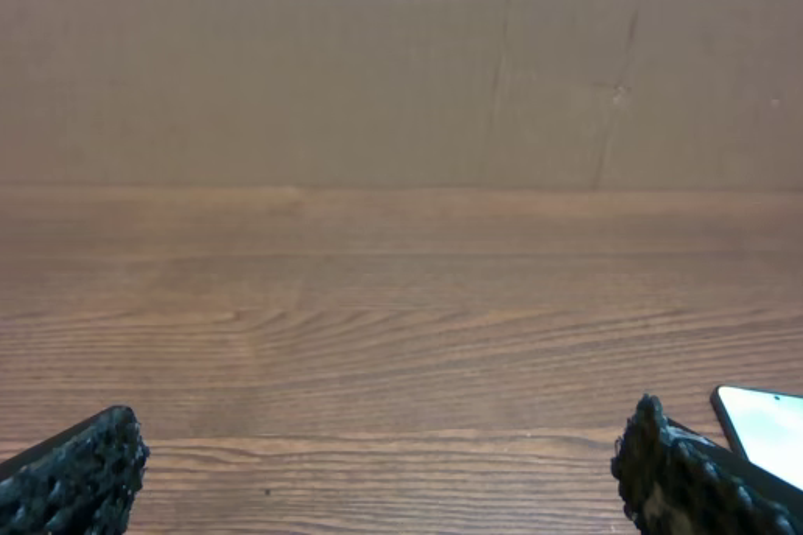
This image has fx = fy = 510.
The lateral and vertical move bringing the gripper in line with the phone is 245 mm right and 157 mm down.
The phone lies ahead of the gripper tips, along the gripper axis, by 153 mm.
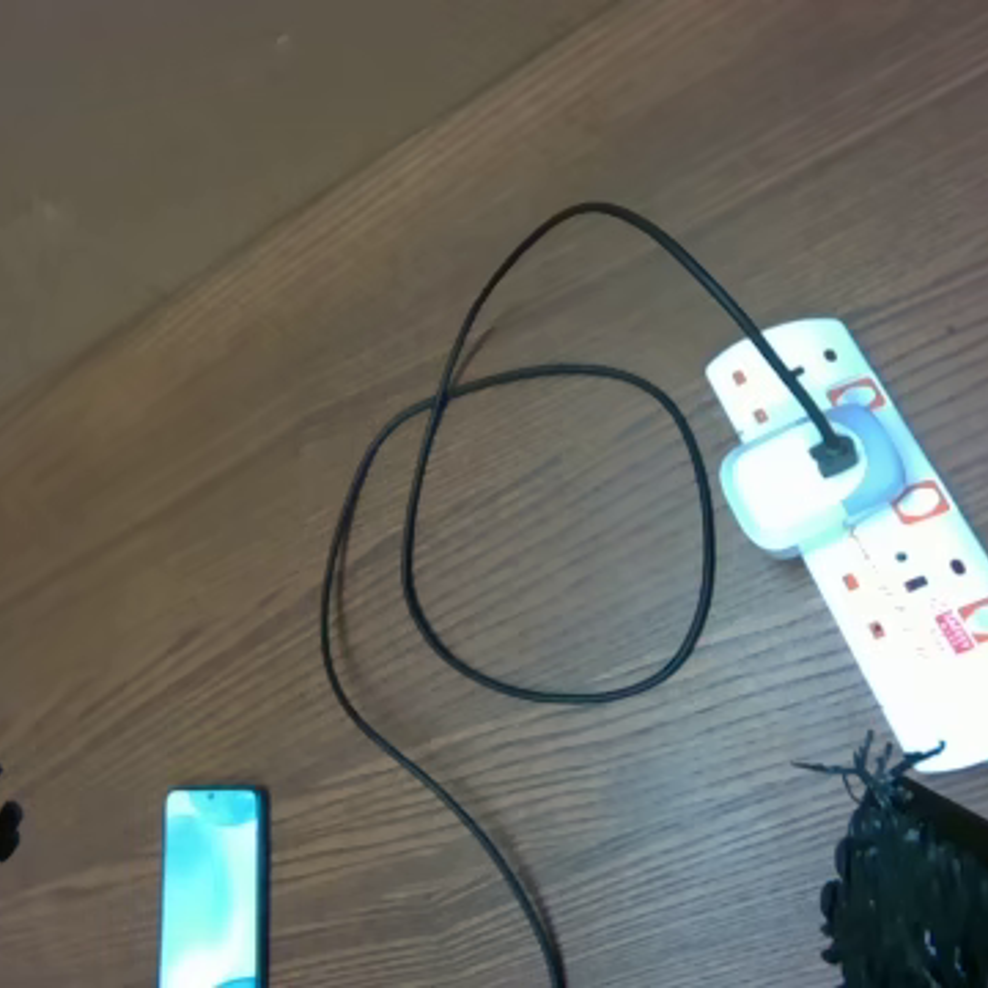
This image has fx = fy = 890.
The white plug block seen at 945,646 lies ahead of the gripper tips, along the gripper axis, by 231 mm.
